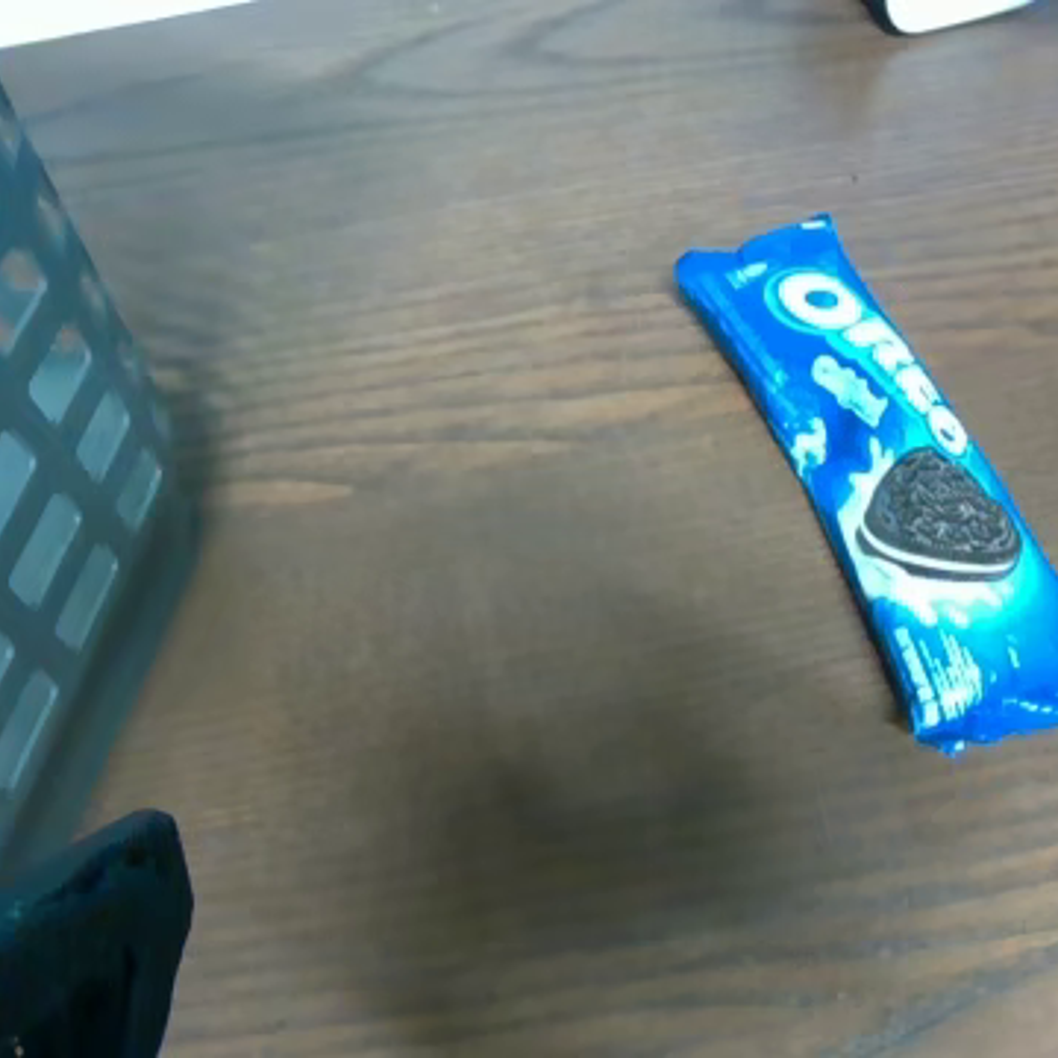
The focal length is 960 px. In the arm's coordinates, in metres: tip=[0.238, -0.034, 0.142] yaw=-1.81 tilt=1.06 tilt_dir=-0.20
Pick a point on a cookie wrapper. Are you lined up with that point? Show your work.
Cookie wrapper: pixel (1000, 671)
Going straight down, the gripper lands at: (671, 1051)
Offset right in the image ≈ 0.085 m
Offset up in the image ≈ 0.081 m
Image right, in the arm's axes = (cos(yaw), sin(yaw)) = (cos(-1.81), sin(-1.81)) = (-0.237, -0.972)
Image up, in the arm's axes = (-sin(yaw), cos(yaw)) = (0.972, -0.237)
Move = offset right × image right + offset up × image up = 0.085 × (-0.237, -0.972) + 0.081 × (0.972, -0.237) = (0.059, -0.102) m
New position = tip + move = (0.238, -0.034) + (0.059, -0.102) = (0.297, -0.136) m
Distance to move = √(0.059² + (-0.102)²) = 0.118 m
Lined up (within 0.02 m)? 0.118 ≥ 0.02, so no
